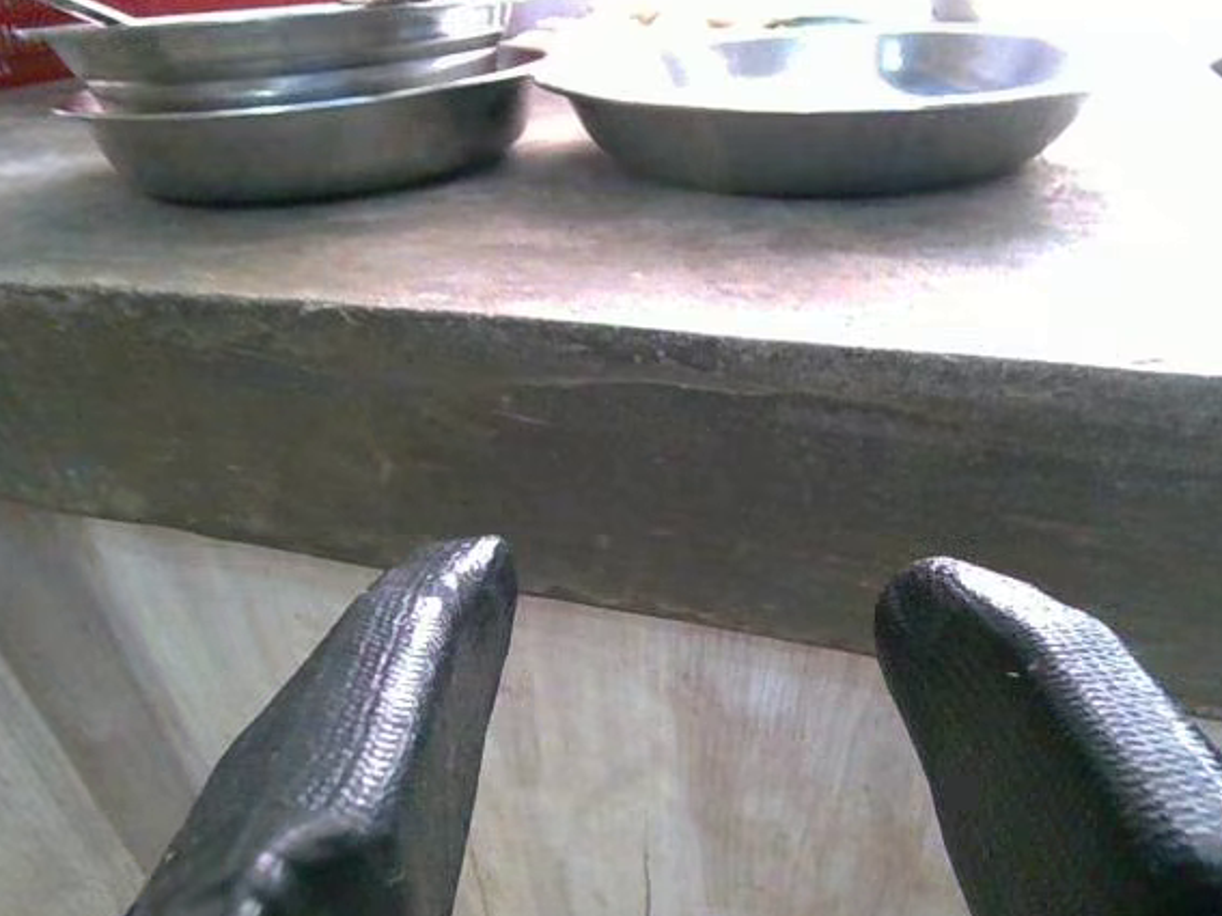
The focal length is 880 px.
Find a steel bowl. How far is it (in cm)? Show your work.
Pixel: (727, 134)
Edge pixels: (576, 110), (1076, 110)
Apparent size = 1076 - 576 = 500 px
True size ≈ 14.0 cm
Depth = focal length × true size / apparent size = 880 × 14.0 / 500 = 24.6 cm
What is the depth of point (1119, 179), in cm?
26.3
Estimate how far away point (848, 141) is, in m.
0.224
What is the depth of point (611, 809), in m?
0.317
